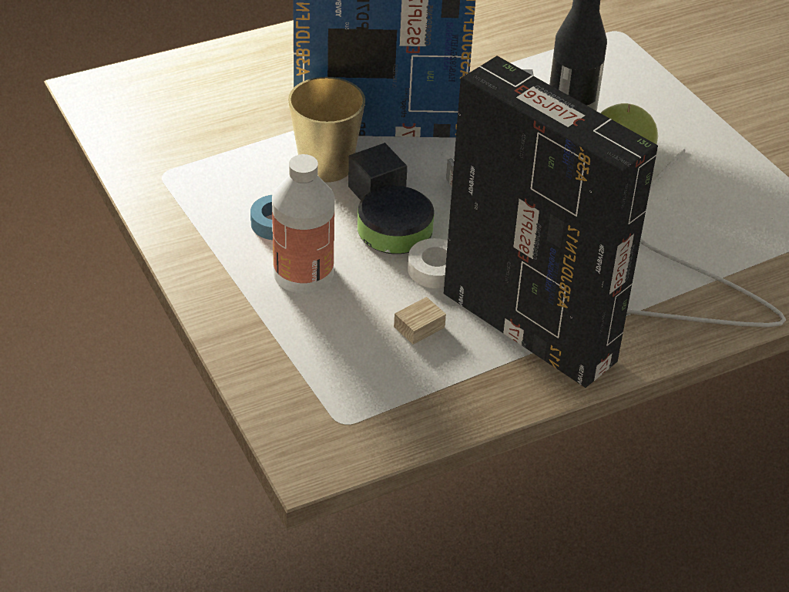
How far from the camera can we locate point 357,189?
188.6 centimetres

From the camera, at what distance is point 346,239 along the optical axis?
184.0 centimetres

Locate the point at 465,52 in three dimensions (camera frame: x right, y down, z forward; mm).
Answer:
(81, -280, 1895)

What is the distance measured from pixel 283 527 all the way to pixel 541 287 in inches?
32.11

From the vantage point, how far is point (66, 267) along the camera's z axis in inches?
106.57

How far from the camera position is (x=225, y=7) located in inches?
128.96

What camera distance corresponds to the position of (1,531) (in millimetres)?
2309

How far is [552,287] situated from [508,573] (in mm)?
756

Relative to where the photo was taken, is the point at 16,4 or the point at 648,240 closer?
the point at 648,240

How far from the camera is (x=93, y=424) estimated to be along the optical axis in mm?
2460

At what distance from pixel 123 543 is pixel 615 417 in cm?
76.4

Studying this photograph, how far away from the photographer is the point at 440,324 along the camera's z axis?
1.735 meters

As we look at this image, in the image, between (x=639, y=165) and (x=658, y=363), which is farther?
(x=658, y=363)

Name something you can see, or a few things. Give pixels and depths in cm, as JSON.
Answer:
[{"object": "block", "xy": [375, 169], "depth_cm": 185.4}]

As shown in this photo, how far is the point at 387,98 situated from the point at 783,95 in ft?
1.692

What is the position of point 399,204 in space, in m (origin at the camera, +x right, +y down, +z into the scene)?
(0.006, -0.102, 1.833)

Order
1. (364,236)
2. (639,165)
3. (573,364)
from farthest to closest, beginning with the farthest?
(364,236)
(573,364)
(639,165)

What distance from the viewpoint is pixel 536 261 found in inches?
64.59
